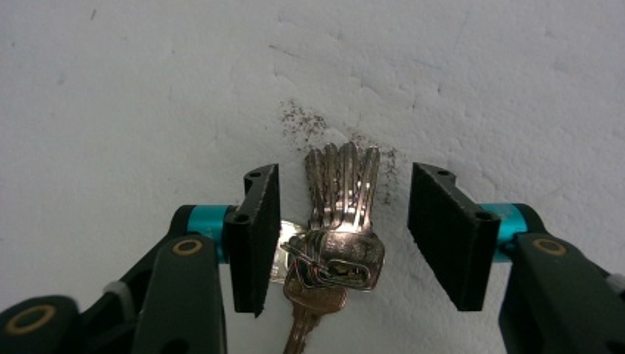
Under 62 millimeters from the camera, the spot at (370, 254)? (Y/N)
N
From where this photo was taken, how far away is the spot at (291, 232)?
114 millimeters
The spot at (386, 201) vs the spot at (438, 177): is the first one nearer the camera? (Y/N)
N
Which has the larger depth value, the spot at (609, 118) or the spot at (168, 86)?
The spot at (168, 86)
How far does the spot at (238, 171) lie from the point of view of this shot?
130 millimeters
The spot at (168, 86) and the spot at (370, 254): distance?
107 millimeters
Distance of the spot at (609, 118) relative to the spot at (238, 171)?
133 millimeters
